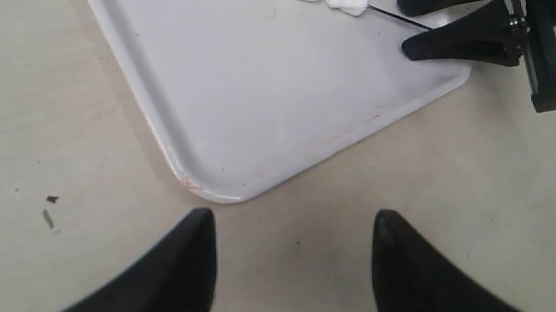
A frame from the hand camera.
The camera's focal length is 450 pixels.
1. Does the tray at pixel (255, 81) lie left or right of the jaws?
Should be left.
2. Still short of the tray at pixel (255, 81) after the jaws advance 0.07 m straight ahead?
Yes
